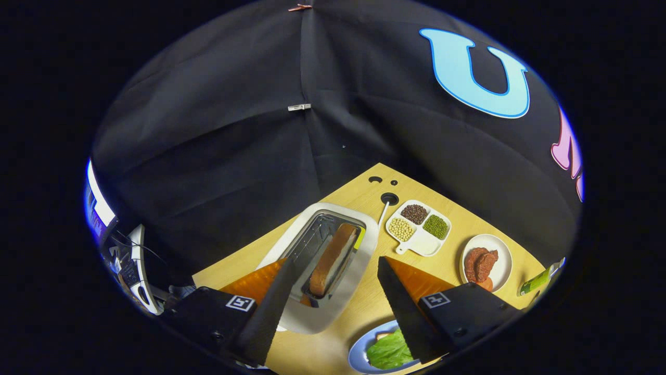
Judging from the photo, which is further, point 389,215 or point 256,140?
point 256,140

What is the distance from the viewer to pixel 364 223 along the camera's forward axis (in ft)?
0.762

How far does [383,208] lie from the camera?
46.4 centimetres

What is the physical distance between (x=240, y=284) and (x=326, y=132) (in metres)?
0.784

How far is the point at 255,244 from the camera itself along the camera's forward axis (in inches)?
15.04

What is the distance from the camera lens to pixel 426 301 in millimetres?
62

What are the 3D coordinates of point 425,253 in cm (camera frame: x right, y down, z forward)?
(20.1, 15.6, 33.5)

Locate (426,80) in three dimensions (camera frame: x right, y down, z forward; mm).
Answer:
(258, -377, 335)

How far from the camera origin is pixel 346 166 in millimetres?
848

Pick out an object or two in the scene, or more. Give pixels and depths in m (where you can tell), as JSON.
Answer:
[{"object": "white toaster", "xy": [361, 271], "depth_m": 0.179}, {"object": "blue plate", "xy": [357, 355]}, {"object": "white plate", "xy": [502, 260]}, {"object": "green bottle", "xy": [536, 283]}]

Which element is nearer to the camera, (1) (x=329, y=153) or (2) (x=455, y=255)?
(2) (x=455, y=255)

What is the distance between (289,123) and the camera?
67.6 centimetres

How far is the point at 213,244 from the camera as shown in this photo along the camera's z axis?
25.52 inches

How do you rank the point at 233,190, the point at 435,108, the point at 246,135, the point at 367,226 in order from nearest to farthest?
the point at 367,226
the point at 435,108
the point at 246,135
the point at 233,190

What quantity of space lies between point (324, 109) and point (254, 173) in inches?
17.56

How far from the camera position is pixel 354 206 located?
47.7 centimetres

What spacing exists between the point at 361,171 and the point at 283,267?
73.1 centimetres

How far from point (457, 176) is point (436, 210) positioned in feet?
0.544
